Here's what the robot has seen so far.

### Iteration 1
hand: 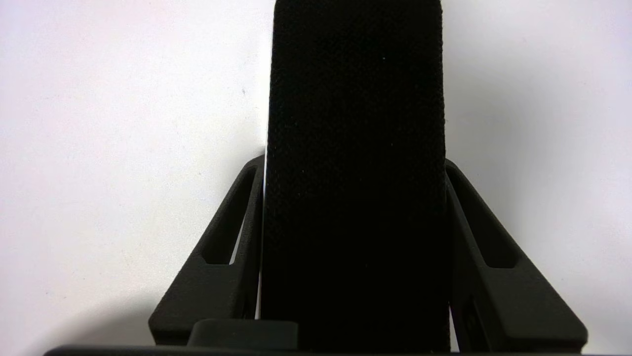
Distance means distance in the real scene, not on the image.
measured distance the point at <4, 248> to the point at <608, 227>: 24.1 cm

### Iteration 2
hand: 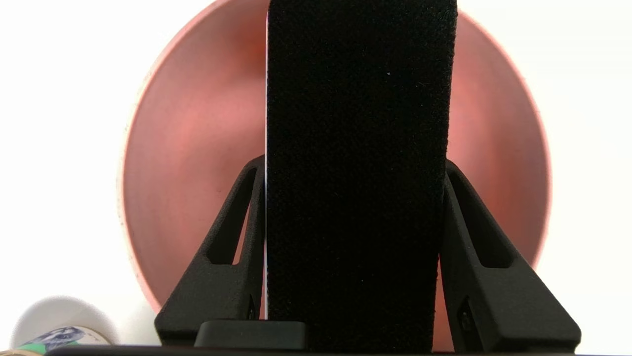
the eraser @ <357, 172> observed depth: 9.8 cm

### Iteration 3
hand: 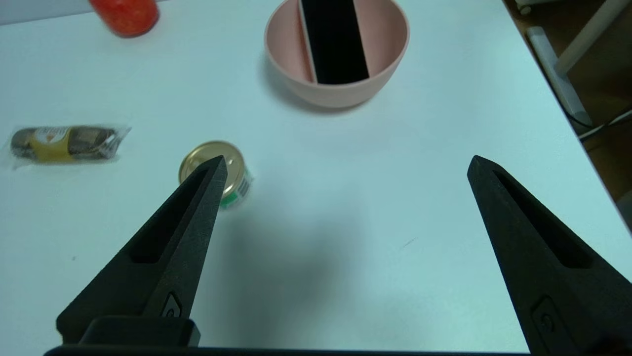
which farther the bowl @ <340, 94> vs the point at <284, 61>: The point at <284, 61>
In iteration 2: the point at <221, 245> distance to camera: 9.2 cm
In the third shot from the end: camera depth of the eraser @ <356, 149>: 9.8 cm
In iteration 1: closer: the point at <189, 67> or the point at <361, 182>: The point at <361, 182>
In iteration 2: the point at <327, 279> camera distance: 10.0 cm
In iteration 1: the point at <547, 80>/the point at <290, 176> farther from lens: The point at <547, 80>
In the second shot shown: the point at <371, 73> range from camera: 9.6 cm
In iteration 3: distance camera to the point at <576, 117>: 121.7 cm
